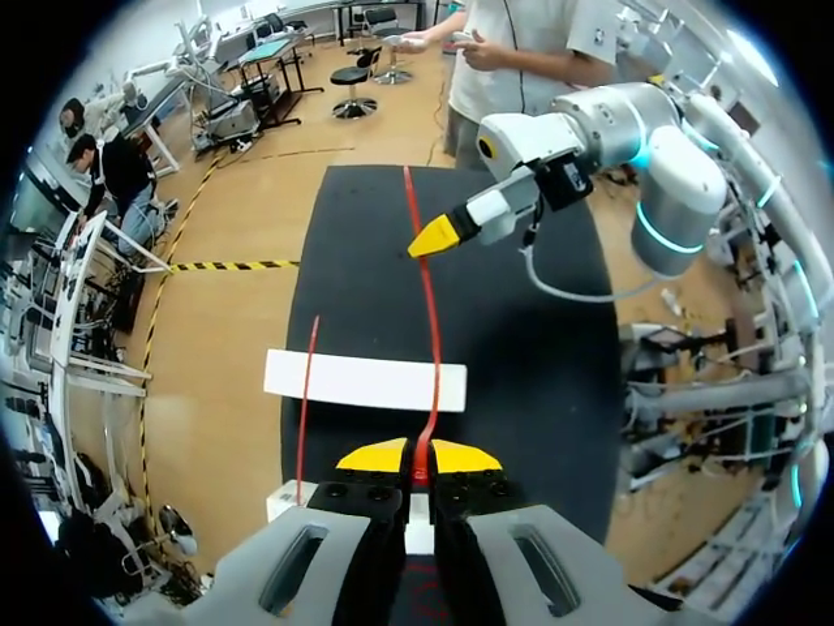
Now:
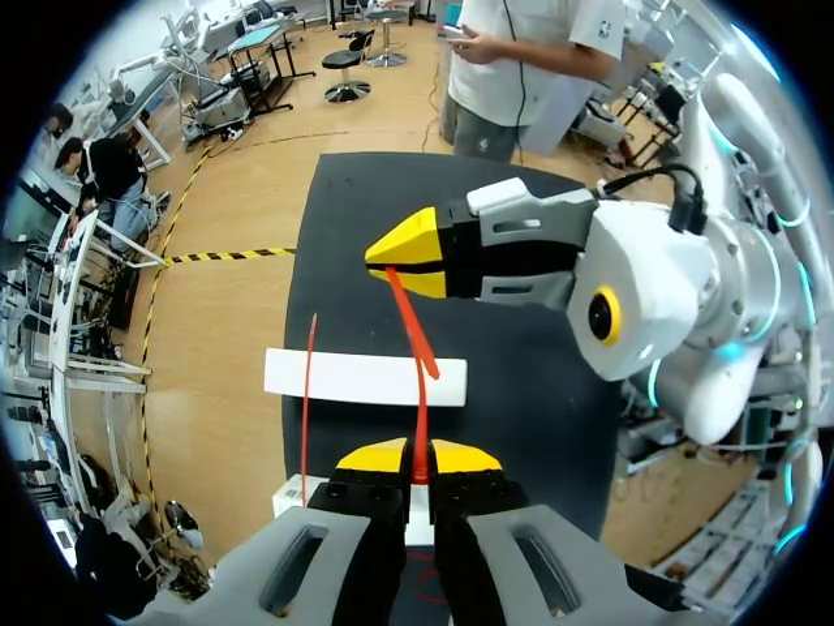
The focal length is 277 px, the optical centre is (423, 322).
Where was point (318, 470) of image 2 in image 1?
[314, 476]
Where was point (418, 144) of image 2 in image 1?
[423, 160]
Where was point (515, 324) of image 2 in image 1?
[516, 333]
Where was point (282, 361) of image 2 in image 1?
[282, 362]
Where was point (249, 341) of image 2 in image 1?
[251, 350]
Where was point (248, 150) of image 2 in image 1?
[256, 163]
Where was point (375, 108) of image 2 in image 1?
[382, 125]
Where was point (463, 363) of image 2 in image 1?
[463, 368]
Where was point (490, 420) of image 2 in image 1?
[491, 426]
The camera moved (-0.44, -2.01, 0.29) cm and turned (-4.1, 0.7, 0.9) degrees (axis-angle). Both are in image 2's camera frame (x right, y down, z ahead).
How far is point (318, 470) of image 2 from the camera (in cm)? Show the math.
In image 1: (314, 476)
Lens distortion: too large to triangulate
Estimated depth ≈ 41.4 cm
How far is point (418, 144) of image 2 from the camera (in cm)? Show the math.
In image 1: (423, 160)
Lens distortion: too large to triangulate
Estimated depth ≈ 148.3 cm
